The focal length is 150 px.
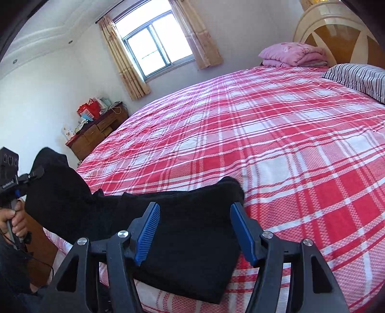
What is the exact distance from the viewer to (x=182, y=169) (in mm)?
289

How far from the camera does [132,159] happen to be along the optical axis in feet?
1.467

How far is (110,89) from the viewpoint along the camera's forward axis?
7.310 ft

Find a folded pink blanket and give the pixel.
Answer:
(293, 55)

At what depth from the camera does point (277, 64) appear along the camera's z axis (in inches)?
31.91

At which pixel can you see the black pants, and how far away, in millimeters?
(188, 231), 149 millimeters

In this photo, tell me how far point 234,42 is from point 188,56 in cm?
72.8

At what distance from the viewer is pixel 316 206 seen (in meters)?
0.109

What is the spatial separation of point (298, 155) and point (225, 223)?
5.47 inches

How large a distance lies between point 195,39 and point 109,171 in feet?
6.705

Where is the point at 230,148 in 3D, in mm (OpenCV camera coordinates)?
(69, -32, 274)

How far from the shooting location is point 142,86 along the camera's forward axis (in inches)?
82.46

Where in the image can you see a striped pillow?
(358, 77)

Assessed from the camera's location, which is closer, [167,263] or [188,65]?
[167,263]

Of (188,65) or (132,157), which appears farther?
(188,65)

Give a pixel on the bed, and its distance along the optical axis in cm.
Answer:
(276, 149), 20.1 cm

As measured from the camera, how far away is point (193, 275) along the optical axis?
105 millimetres

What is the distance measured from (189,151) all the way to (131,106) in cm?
260.2

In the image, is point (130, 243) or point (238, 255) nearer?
point (130, 243)

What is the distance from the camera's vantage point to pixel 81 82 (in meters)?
1.960

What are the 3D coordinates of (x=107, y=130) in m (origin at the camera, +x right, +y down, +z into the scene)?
(-1.454, -0.592, 2.141)
